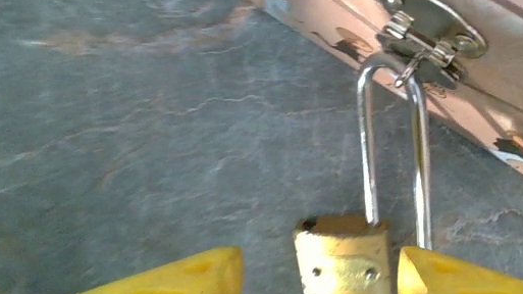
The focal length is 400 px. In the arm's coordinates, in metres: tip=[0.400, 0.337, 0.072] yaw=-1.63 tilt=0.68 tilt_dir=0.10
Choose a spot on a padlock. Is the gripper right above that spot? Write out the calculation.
Padlock: at (342, 251)
Spot straight below the gripper: (334, 251)
Gap right in the picture ≈ 0.002 m
Gap up in the picture ≈ 0.000 m
Picture right, in the arm's axes = (cos(yaw), sin(yaw)) = (cos(-1.63), sin(-1.63)) = (-0.059, -0.998)
Picture up, in the arm's axes = (-sin(yaw), cos(yaw)) = (0.998, -0.059)
Move = gap right · picture right + gap up · picture up = 0.002 · (-0.059, -0.998) + 0.000 · (0.998, -0.059) = (0.000, -0.002) m
Target = tip + move = (0.400, 0.337) + (0.000, -0.002) = (0.400, 0.335) m
Distance to move = √(0.000² + (-0.002)²) = 0.002 m
Lined up (within 0.02 m)? 0.002 < 0.02, so yes
